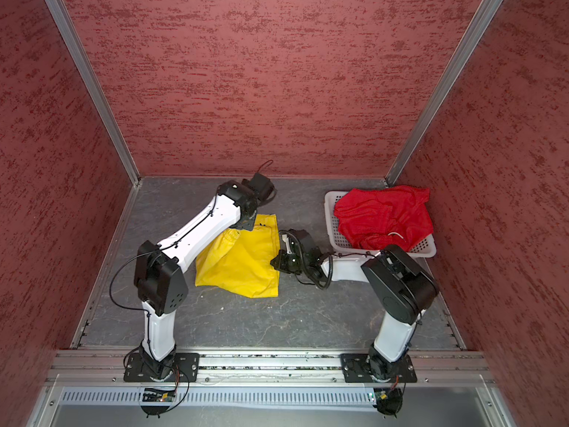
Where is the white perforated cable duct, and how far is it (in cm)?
(70, 398), 70.9 cm
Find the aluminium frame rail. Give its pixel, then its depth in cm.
(68, 367), 76.3 cm
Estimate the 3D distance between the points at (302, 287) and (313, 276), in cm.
21.2
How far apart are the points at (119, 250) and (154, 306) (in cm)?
60.1
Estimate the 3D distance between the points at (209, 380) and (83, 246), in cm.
58.8
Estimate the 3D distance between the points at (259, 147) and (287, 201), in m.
0.260
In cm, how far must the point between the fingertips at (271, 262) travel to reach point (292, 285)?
10.8
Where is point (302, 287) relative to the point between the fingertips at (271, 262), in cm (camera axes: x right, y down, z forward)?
10.0, 7.5, -5.0
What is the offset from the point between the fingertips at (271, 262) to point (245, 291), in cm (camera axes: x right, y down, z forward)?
-9.2, 8.0, -7.3
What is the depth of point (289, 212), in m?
1.134
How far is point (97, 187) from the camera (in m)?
0.981
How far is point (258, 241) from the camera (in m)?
1.009
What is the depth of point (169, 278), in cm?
46.3
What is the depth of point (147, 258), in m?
0.487
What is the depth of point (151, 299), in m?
0.509
